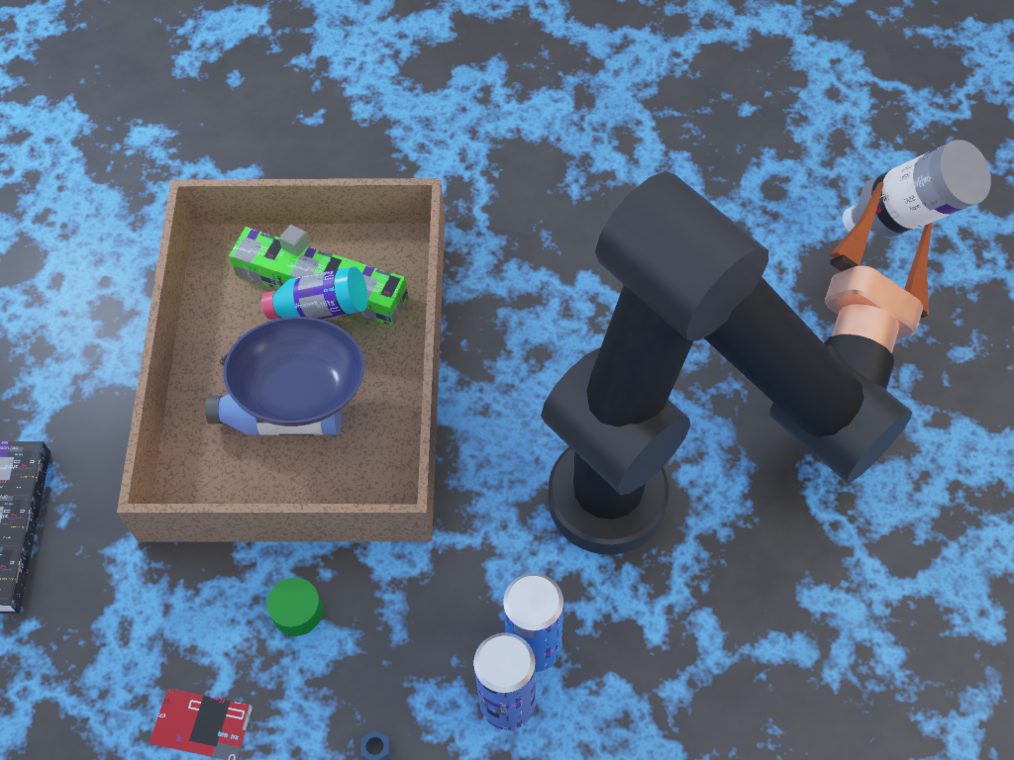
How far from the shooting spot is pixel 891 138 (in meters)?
1.59

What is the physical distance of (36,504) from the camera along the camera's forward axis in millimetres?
1380

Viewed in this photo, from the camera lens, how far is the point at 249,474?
1.40 metres

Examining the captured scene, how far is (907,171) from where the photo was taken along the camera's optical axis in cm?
137.0

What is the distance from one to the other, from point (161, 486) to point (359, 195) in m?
0.39

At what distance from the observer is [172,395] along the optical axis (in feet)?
4.75

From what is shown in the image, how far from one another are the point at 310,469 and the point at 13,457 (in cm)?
30.5

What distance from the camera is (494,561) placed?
4.429 feet

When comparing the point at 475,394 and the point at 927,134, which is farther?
the point at 927,134

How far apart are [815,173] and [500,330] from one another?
42.2 centimetres

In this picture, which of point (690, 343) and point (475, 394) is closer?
point (690, 343)

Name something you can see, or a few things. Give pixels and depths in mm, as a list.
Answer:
- can (506, 680): 1155 mm

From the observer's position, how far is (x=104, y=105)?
1.65m

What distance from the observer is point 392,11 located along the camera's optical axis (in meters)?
1.71

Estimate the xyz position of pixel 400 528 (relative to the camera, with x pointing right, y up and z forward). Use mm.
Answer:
(-105, -147, 1333)

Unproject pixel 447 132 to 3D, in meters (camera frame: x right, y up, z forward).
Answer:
(-0.072, 0.297, 1.615)

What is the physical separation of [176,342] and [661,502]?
0.56 metres

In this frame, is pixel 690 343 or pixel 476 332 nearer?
pixel 690 343
